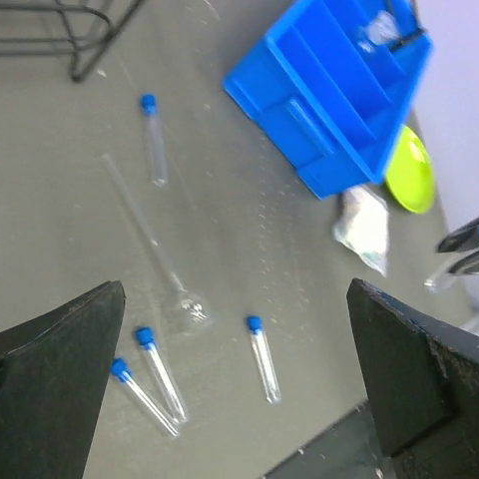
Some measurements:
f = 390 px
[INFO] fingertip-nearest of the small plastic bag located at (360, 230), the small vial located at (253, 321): The small vial
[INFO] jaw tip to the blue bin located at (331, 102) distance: 398mm
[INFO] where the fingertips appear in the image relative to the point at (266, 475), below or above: Above
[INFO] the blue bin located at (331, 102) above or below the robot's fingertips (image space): Above
